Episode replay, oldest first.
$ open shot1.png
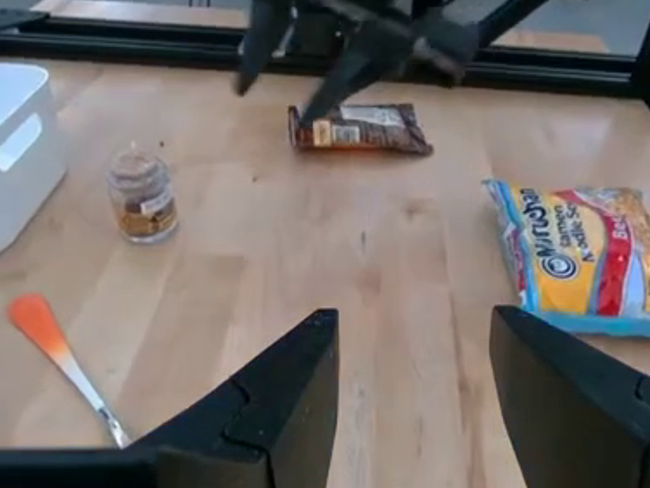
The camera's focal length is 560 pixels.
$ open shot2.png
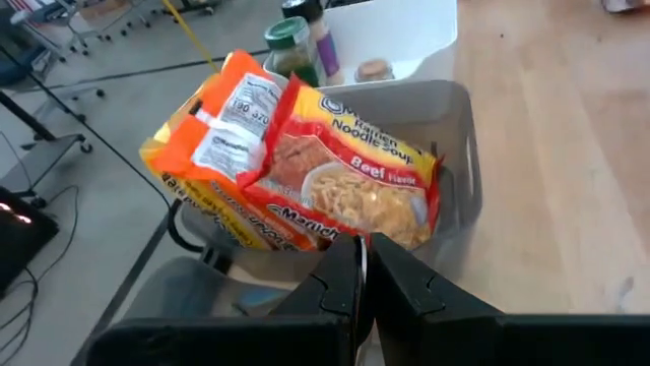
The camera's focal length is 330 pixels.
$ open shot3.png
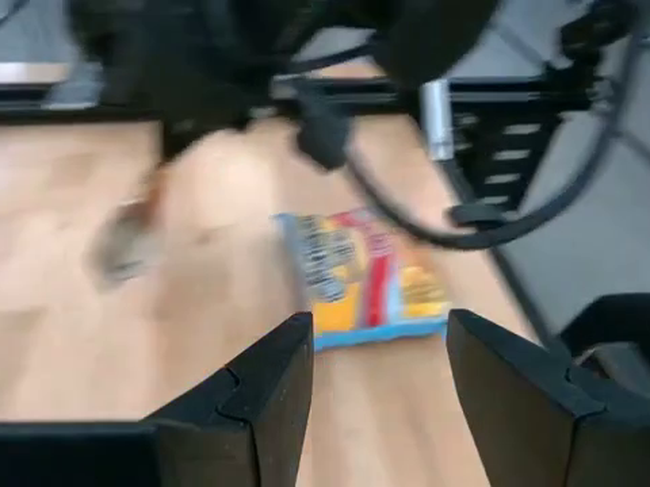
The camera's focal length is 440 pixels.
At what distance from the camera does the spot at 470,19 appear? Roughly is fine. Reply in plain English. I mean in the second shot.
Close to 453 mm.

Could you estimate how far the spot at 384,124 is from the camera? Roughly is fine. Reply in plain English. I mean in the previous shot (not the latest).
Maybe 278 mm.

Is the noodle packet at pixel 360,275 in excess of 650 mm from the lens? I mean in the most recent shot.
no

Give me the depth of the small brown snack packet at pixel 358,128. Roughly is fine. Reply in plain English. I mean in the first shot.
483 mm.

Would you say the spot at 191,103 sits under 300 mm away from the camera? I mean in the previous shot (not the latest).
yes

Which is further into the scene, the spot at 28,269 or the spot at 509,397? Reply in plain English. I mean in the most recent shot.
The spot at 28,269 is more distant.

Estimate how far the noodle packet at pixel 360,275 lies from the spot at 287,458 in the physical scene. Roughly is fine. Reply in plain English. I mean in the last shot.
I get 241 mm.

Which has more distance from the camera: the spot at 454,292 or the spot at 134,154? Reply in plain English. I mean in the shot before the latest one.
The spot at 134,154 is the farther one.

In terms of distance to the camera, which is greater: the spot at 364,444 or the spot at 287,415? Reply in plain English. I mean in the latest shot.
The spot at 364,444 sits farther back.

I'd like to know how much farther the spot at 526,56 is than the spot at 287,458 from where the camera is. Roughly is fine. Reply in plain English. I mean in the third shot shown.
About 2850 mm.

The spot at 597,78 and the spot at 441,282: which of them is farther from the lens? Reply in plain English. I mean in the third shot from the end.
the spot at 597,78

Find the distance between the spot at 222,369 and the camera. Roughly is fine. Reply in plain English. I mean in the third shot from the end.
I'd estimate 324 mm.

